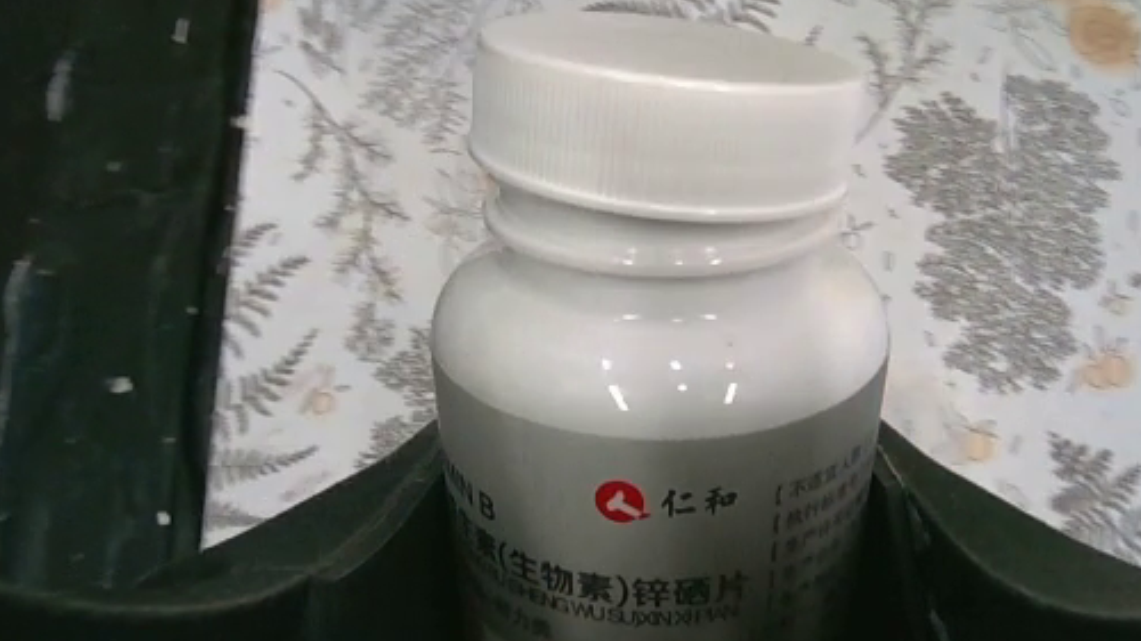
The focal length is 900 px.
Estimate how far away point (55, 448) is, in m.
0.316
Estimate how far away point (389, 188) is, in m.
0.344
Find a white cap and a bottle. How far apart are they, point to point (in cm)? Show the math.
White cap: pixel (646, 117), depth ≈ 7.3 cm
Bottle: pixel (660, 350), depth ≈ 7.9 cm
Gap in the image plane ≈ 1.9 cm
Depth gap = 7.9 - 7.3 = 0.6 cm
Straight-line distance = √(gap in the image plane² + depth gap²) = √(1.9² + 0.6²) = 2.0 cm
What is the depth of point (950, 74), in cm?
36.0
